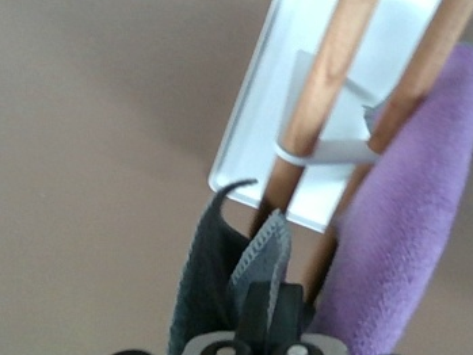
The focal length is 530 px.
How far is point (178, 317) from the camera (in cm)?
17.7
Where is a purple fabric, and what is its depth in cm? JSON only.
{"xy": [395, 226], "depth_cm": 18.0}
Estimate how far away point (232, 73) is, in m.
0.347
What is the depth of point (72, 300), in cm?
45.2
